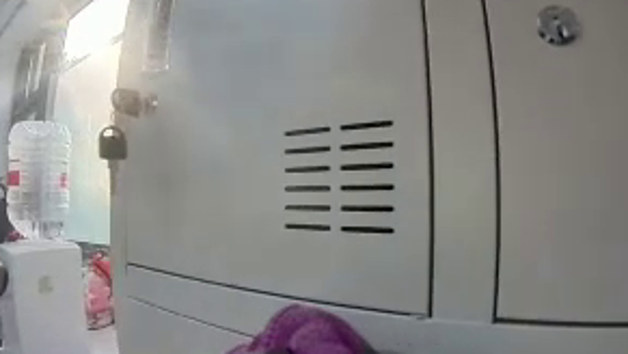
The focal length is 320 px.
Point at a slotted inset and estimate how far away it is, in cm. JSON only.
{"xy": [337, 169], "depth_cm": 17.4}
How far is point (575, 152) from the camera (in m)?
0.124
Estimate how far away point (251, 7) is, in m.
0.208
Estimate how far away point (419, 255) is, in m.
0.153
